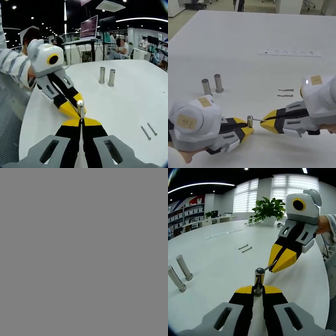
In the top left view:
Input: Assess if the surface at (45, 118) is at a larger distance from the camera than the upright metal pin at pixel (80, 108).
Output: yes
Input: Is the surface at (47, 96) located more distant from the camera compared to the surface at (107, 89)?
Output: no
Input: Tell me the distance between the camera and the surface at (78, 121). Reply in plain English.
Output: Depth: 9.7cm.
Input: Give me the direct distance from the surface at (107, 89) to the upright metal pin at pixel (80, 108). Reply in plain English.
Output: It comes to 16.4cm.
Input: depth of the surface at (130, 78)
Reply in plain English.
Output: The depth is 31.8cm.
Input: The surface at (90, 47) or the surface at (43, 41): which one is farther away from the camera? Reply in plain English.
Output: The farther one is the surface at (90, 47).
